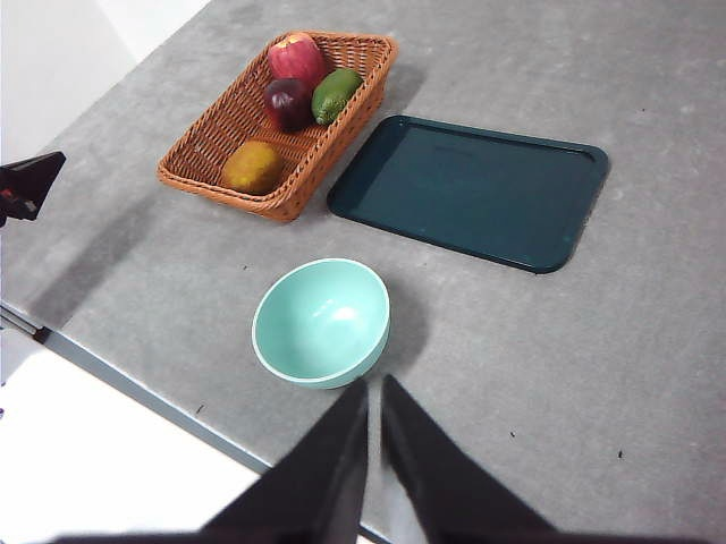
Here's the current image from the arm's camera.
[INFO] the bowl depth value: 48.2 cm.
[INFO] the bowl physical width: 12.0 cm.
[INFO] lens-to-counter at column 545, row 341 distance: 42.5 cm.
